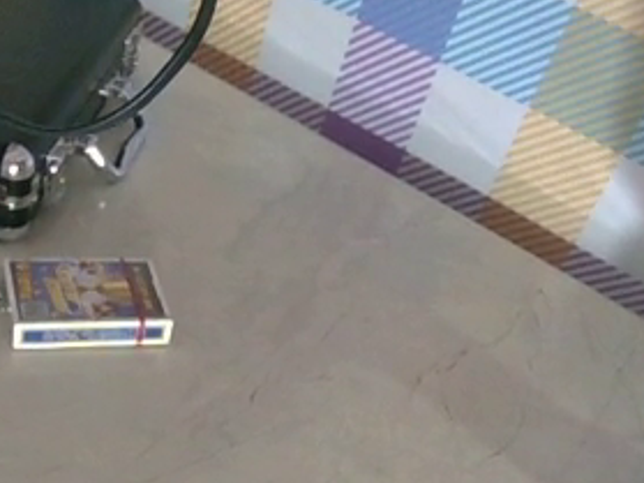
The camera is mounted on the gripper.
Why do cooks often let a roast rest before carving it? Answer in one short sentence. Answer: Resting helps the meat keep more of its juices when it's cut.
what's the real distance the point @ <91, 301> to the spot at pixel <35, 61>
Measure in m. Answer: 0.20 m
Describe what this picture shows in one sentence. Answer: A small, colourful flat box lies on a greyish-beige surface beside a dark object with shiny metal parts, with a multicoloured checked cloth at the top right.
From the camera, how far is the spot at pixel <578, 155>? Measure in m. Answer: 0.78 m
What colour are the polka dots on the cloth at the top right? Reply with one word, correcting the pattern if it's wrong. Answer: Checked
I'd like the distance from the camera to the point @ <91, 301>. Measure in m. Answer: 0.51 m
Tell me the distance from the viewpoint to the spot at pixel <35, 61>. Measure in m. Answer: 0.63 m
